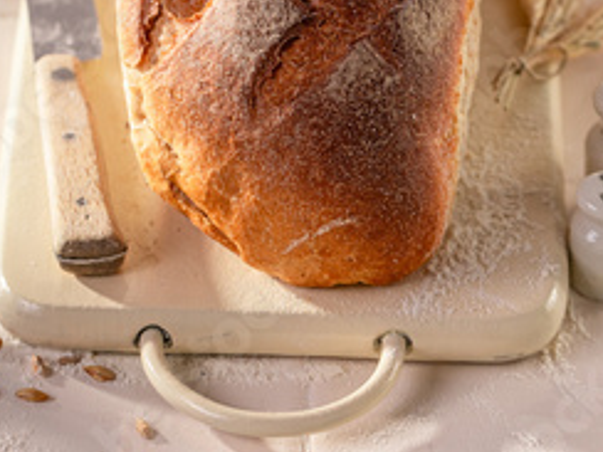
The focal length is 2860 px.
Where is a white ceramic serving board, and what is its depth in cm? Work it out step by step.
Position in the image: (238, 300)
Edges: (6, 171), (564, 245)
Size in pixels = sqrt((564 - 6)**2 + (245 - 171)**2) = 563 px
Real size ~ 20.1 cm
Depth = focal length * real size / size in pixels = 2860 * 20.1 / 563 = 102.1 cm
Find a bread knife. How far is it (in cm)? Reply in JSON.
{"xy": [60, 70], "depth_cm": 107.7}
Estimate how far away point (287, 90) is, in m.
0.99
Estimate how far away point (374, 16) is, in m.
1.00
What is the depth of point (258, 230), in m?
1.00
